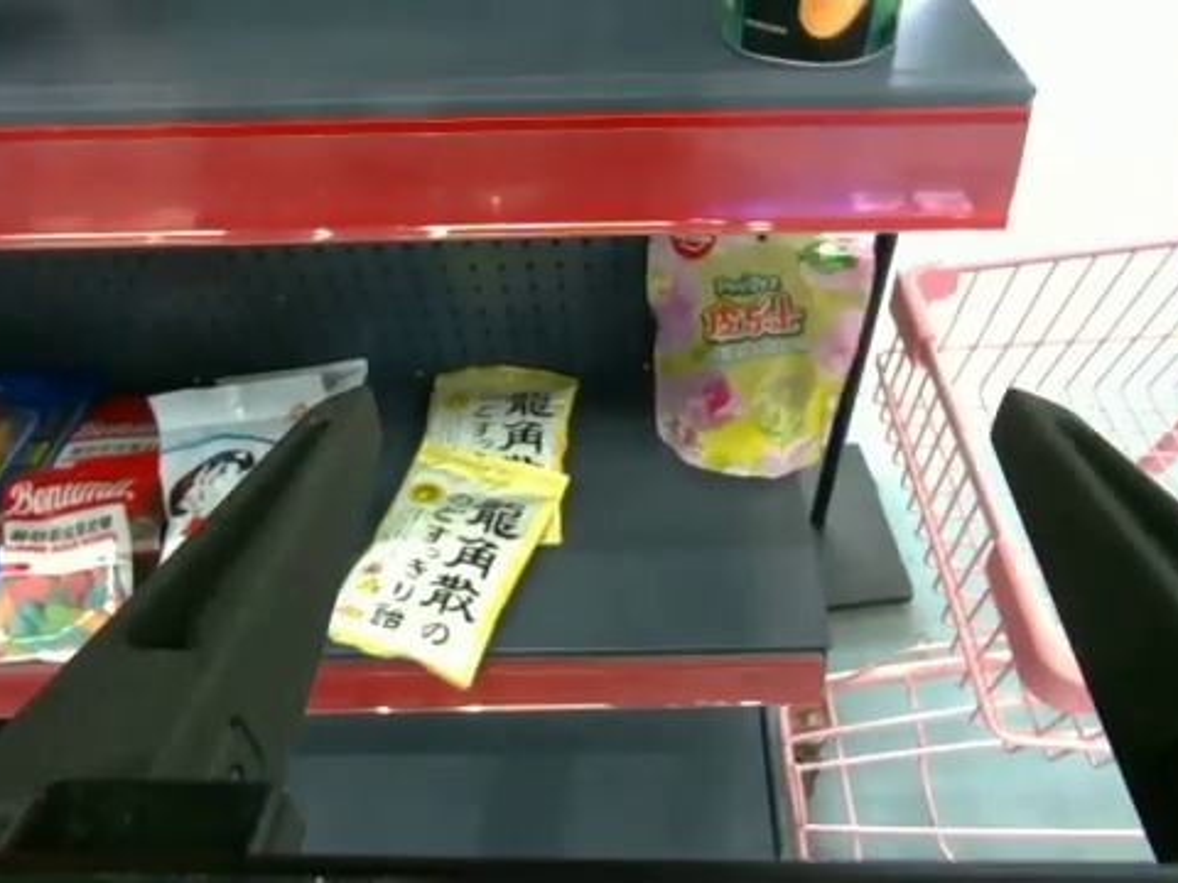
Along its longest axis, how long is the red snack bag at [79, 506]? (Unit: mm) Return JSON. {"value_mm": 160}
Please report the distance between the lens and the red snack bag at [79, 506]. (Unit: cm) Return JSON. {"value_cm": 62.6}
